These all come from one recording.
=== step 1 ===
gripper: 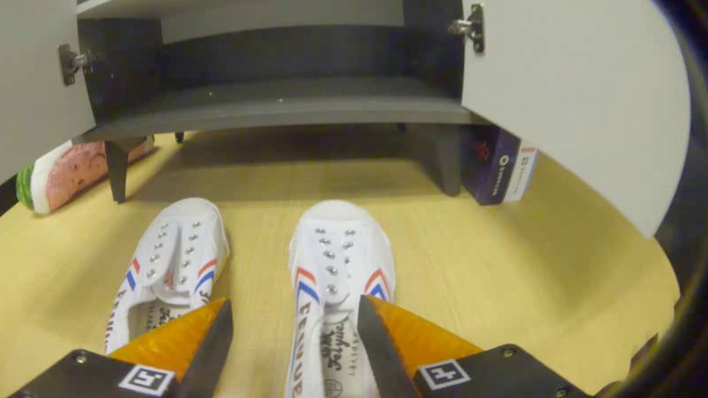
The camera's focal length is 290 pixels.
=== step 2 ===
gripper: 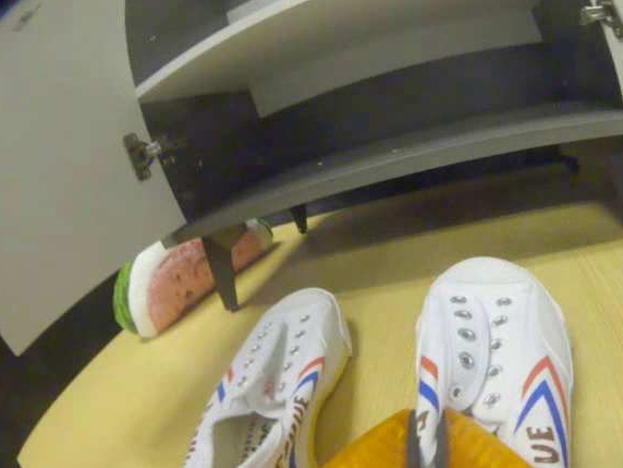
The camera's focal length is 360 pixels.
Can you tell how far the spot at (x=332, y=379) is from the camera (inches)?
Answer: around 7.6 inches
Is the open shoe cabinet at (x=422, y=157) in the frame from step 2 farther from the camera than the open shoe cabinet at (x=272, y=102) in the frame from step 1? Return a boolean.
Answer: false
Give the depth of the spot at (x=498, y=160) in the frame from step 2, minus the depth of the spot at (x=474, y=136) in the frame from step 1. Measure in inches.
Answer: 6.2 inches
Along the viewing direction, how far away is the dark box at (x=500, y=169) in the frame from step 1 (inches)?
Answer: around 12.6 inches
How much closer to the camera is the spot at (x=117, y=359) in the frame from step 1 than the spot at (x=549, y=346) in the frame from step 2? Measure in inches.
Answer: 2.8 inches
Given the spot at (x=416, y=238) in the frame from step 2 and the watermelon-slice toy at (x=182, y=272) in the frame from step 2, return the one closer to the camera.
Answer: the spot at (x=416, y=238) in the frame from step 2
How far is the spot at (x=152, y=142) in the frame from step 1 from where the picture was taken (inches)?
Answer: around 17.2 inches
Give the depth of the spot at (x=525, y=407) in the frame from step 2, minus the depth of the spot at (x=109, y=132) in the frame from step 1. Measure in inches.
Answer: -4.7 inches
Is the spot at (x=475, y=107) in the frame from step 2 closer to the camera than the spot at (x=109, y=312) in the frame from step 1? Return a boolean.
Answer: false
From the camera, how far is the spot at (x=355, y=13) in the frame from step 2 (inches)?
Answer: around 11.9 inches
